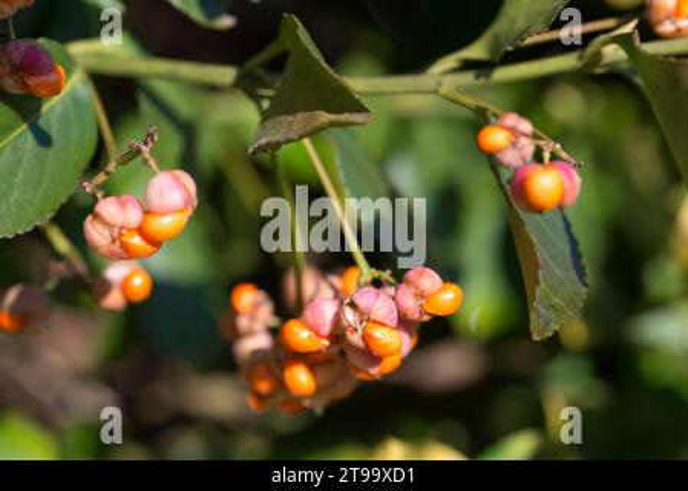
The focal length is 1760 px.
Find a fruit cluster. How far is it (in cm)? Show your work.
Location: (330, 335)
Edge pixels: (238, 362), (461, 292)
Span in pixels = √((461 - 238)² + (362 - 292)²) = 234 px
True span ≈ 4.0 cm
Distance from the camera = focal length · true span / span in pixels = 1760 · 4.0 / 234 = 30.1 cm
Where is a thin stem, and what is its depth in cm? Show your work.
Location: (294, 235)
Edge pixels: (282, 161), (302, 307)
Span in pixels = √((302 - 282)² + (307 - 161)²) = 147 px
True span ≈ 2.7 cm
Distance from the camera = focal length · true span / span in pixels = 1760 · 2.7 / 147 = 32.3 cm
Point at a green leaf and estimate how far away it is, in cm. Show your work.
Location: (546, 266)
Edge pixels: (495, 164), (564, 326)
Span in pixels = √((564 - 495)² + (326 - 164)²) = 176 px
True span ≈ 2.9 cm
Distance from the camera = focal length · true span / span in pixels = 1760 · 2.9 / 176 = 29.0 cm
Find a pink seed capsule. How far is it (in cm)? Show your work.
Location: (112, 224)
Edge pixels: (97, 252), (127, 197)
Span in pixels = √((127 - 97)² + (252 - 197)²) = 63 px
True span ≈ 1.0 cm
Distance from the camera = focal length · true span / span in pixels = 1760 · 1.0 / 63 = 27.9 cm
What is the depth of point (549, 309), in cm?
28.8
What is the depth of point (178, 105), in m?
0.383
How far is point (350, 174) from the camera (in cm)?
33.0
